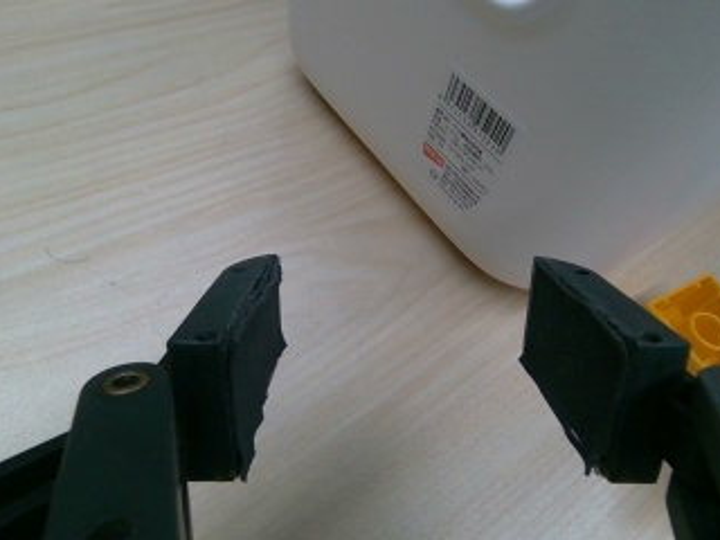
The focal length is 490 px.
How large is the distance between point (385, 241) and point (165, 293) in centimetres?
7.6

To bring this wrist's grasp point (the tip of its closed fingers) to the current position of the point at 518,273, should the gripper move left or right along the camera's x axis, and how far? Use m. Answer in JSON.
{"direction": "right", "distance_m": 0.040}

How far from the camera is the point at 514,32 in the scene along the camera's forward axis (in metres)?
0.108

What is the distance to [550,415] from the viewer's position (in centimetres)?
15.0

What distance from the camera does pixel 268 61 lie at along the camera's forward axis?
22.4 centimetres

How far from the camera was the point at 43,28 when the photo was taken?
0.214 metres

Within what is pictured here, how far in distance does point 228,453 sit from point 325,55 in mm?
152

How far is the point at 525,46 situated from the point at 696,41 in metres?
0.033

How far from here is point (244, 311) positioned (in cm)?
7.9

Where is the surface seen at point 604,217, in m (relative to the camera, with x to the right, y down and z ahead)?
(0.064, -0.014, 0.127)

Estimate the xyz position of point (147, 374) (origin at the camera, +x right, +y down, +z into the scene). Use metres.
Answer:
(-0.030, 0.015, 0.069)

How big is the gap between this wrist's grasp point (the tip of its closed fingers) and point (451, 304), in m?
0.057

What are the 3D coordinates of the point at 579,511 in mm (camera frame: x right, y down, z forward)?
(62, 68, 135)

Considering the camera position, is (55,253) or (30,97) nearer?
(55,253)

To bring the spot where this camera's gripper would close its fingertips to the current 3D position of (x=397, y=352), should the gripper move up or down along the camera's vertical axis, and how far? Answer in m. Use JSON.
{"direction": "down", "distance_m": 0.018}

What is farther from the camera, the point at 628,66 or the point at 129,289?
the point at 129,289

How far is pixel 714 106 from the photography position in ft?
0.324

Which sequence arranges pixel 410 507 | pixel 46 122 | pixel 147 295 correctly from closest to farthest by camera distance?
pixel 410 507 → pixel 147 295 → pixel 46 122

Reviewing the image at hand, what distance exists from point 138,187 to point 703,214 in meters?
0.232

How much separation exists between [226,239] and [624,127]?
12.3cm

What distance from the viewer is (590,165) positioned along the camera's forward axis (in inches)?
4.54

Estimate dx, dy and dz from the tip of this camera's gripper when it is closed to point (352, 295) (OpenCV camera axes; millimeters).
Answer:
(-13, 1, 50)

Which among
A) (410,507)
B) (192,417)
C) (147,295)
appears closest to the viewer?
(192,417)

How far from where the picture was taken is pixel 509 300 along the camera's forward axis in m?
0.171

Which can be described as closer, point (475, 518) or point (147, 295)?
point (475, 518)

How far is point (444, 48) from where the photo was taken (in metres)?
0.128

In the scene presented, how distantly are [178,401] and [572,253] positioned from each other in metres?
0.113
